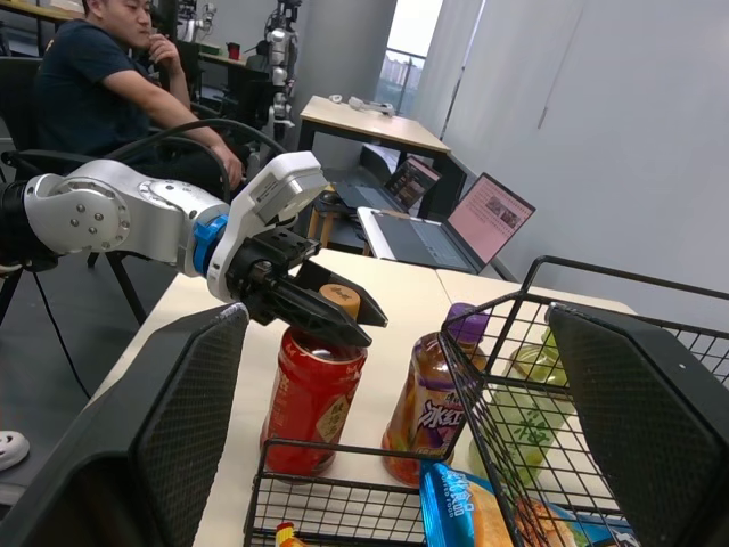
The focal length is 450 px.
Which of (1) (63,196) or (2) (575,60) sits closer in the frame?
(1) (63,196)

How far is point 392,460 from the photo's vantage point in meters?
0.331

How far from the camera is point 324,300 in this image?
27.0 centimetres

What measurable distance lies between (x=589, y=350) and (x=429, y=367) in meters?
0.223

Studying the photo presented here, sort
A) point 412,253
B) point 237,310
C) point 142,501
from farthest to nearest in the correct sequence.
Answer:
point 412,253 → point 237,310 → point 142,501

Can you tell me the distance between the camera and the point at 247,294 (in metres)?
0.284

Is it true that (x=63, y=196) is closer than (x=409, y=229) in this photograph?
Yes

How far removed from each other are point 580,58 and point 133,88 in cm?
112.6

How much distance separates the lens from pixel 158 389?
0.063 m

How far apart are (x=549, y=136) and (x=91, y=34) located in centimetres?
118.6

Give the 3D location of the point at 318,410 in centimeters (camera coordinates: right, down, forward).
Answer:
(-3.2, 8.5, 28.3)

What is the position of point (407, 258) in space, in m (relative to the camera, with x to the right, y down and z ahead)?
(0.091, -0.046, 1.052)

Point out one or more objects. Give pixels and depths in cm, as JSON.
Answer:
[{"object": "person", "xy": [104, 91], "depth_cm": 110.5}]

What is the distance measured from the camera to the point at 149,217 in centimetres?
29.9

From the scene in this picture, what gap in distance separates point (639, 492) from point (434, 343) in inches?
9.61

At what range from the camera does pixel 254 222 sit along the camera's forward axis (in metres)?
0.278

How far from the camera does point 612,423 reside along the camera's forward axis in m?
0.077

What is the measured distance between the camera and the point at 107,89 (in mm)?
1100
